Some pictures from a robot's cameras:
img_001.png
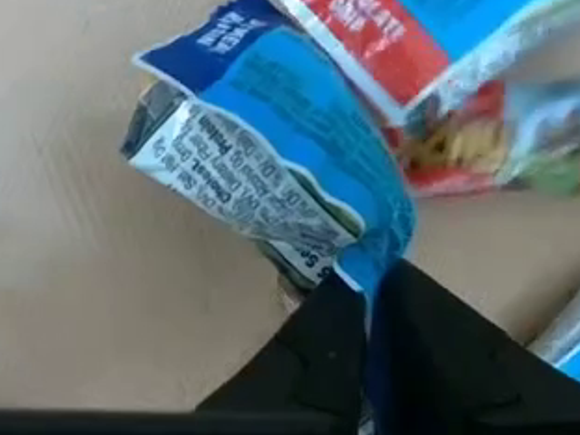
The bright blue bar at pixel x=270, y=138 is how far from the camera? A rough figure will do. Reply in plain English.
Depth: 9 centimeters.
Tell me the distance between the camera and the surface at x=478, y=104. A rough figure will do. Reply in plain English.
Its depth is about 13 centimeters.
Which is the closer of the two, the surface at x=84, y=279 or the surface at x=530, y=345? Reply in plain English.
The surface at x=84, y=279 is closer.
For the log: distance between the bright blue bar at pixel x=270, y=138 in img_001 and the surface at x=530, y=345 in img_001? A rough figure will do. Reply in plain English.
Roughly 11 centimeters in a straight line.
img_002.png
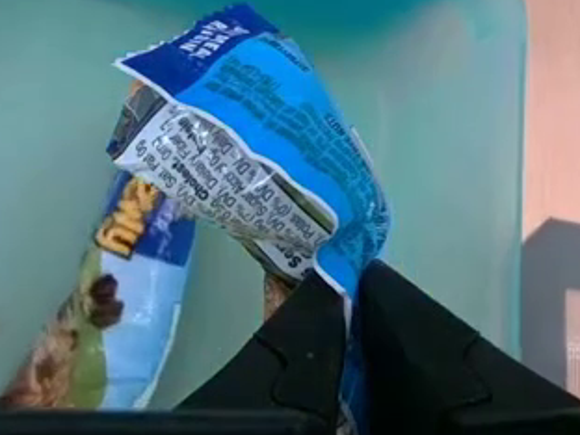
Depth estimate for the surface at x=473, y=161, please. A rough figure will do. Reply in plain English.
Approximately 23 centimeters.
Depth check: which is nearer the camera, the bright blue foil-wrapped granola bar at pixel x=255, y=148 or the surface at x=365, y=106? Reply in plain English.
The bright blue foil-wrapped granola bar at pixel x=255, y=148, I think.
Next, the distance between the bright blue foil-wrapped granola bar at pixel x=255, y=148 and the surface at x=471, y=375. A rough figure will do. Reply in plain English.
Best guess: 5 centimeters.
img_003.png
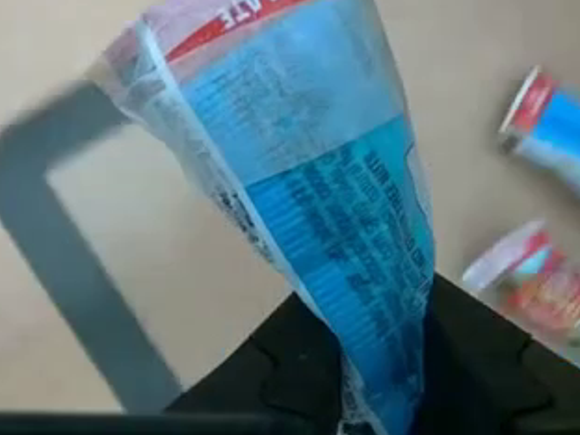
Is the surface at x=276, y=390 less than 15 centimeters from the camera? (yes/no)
yes
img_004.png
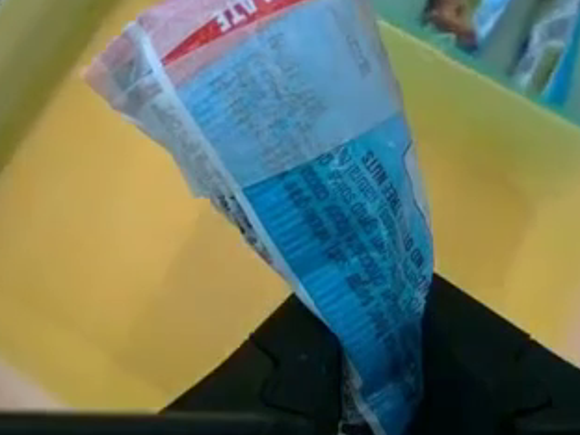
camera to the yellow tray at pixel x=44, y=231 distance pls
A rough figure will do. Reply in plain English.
Close to 28 centimeters.
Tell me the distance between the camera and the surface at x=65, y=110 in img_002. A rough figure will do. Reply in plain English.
Depth: 19 centimeters.
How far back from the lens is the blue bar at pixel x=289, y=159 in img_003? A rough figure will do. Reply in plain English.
The depth is 7 centimeters.
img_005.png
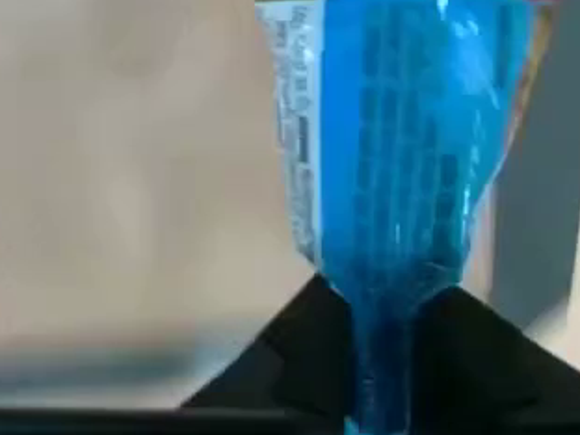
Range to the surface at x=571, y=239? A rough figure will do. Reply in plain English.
Around 17 centimeters.
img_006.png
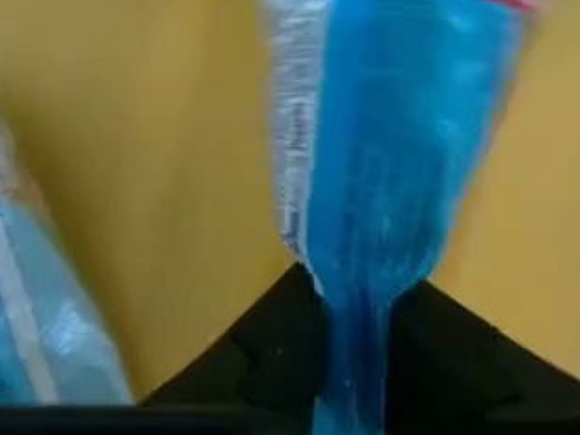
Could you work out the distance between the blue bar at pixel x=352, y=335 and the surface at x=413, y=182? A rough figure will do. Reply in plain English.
They're about 2 centimeters apart.
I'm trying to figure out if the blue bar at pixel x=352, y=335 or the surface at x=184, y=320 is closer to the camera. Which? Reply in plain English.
The blue bar at pixel x=352, y=335 is closer.
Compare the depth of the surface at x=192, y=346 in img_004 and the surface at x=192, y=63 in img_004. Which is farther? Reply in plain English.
The surface at x=192, y=346 in img_004 is deeper.
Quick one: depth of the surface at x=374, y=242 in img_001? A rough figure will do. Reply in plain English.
Around 10 centimeters.
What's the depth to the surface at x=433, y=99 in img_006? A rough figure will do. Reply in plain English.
It's 8 centimeters away.
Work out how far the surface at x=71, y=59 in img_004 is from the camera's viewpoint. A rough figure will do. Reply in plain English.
Depth: 30 centimeters.
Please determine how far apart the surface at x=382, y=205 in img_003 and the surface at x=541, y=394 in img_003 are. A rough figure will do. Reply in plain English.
Just about 3 centimeters.
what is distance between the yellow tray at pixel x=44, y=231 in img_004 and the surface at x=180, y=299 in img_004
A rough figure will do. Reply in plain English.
It's about 7 centimeters.
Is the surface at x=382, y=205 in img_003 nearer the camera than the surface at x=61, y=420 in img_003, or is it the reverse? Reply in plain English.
I'd say the surface at x=61, y=420 in img_003.
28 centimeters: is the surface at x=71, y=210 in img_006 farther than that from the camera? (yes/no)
no
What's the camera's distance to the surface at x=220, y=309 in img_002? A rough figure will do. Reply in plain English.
About 19 centimeters from the camera.
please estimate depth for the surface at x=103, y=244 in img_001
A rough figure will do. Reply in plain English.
Somewhere near 13 centimeters.
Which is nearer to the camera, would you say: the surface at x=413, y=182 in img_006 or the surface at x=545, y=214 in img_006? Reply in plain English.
Pretty sure it's the surface at x=413, y=182 in img_006.
